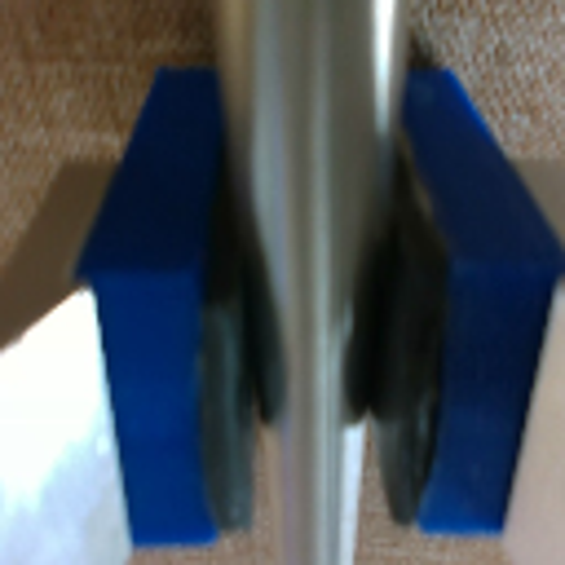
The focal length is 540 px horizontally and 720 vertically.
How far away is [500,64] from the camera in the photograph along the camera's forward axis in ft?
0.286

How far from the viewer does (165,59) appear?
86mm

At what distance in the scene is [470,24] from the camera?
85 millimetres

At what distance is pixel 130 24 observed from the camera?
83 mm

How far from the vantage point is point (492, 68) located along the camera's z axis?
0.287 feet

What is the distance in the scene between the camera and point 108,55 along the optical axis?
0.282 ft

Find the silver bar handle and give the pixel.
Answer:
(311,267)

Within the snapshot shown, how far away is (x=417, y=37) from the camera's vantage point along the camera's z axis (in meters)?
0.086

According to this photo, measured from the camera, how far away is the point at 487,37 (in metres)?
0.085
